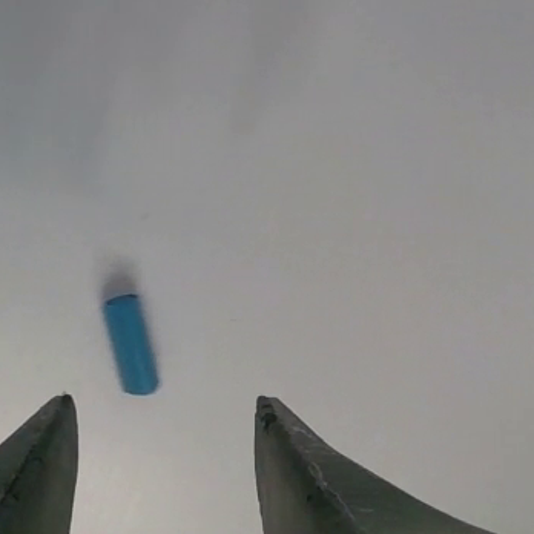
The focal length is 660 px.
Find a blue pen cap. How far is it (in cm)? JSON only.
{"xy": [126, 319], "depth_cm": 20.6}
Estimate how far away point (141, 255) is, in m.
0.21
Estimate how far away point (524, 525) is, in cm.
30.7
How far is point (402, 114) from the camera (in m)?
0.23
